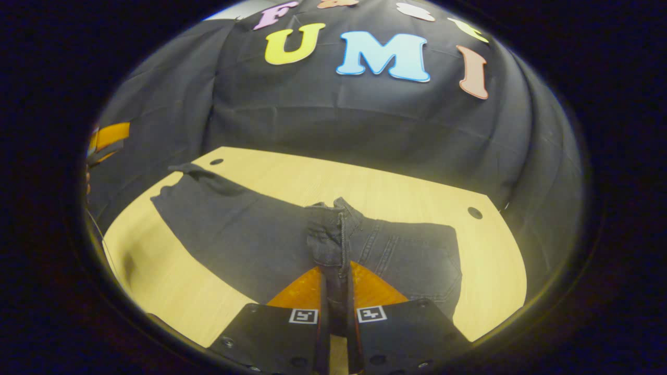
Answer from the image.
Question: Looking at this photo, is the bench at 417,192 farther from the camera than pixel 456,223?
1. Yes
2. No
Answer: 1

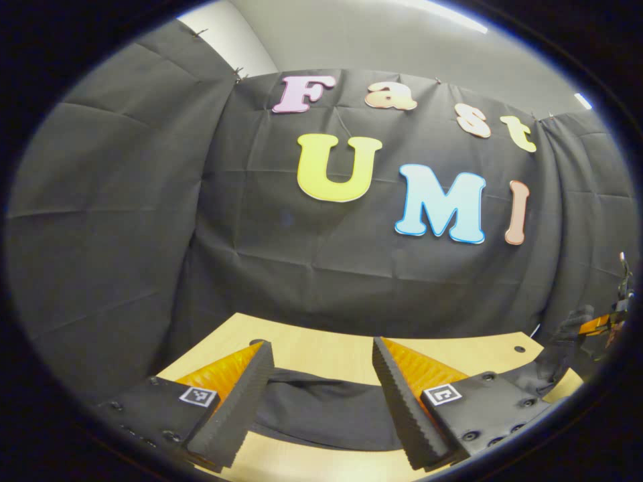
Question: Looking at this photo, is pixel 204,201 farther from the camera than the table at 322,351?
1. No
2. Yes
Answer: 2

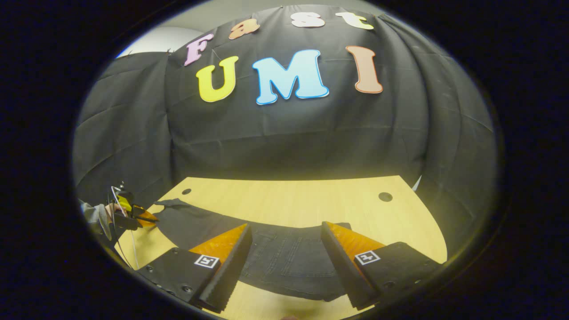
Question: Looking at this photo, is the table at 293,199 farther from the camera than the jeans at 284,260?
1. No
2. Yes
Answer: 2

